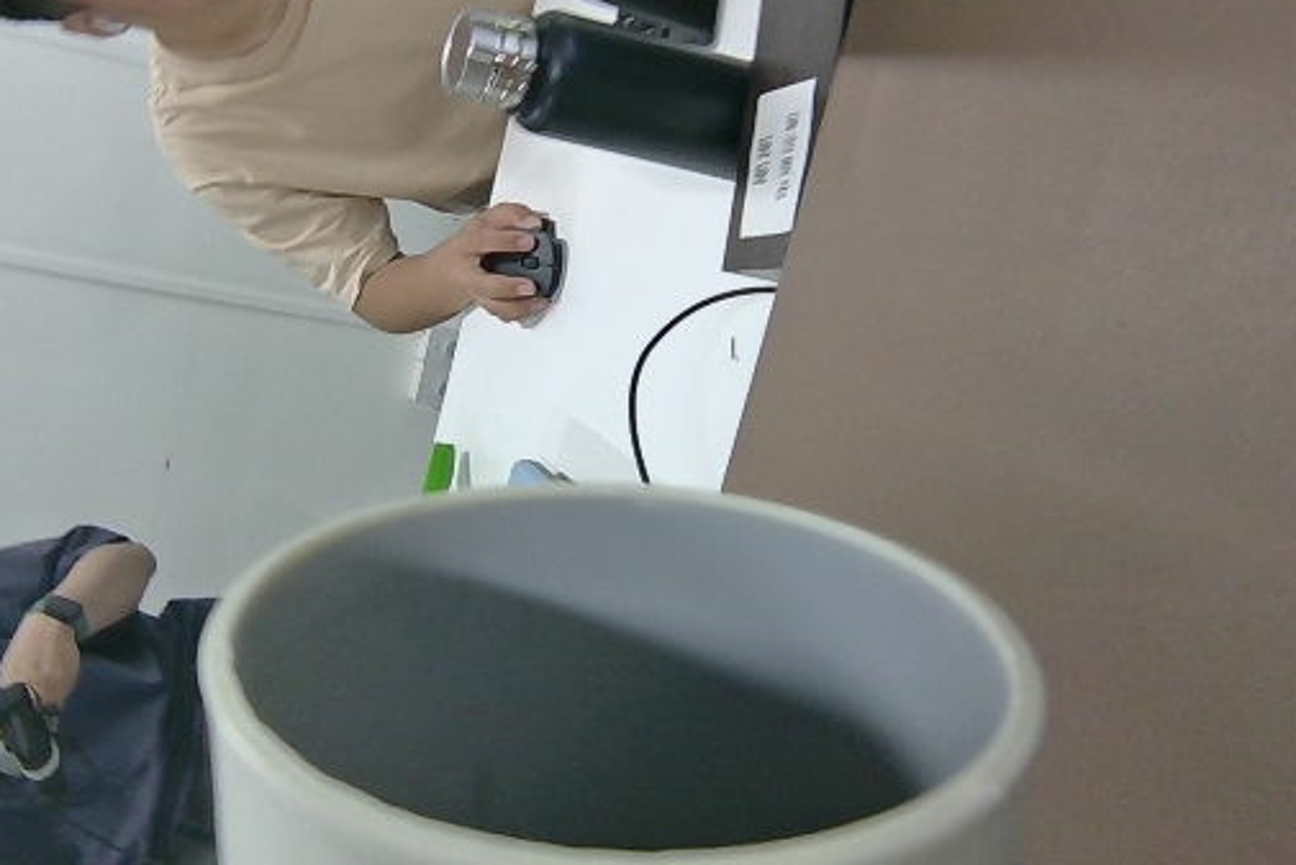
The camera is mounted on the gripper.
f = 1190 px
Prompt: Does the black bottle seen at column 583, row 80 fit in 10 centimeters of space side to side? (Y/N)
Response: Y

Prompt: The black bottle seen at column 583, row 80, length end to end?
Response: 17.1 centimeters

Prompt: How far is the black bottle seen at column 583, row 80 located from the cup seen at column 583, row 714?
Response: 51.0 centimeters

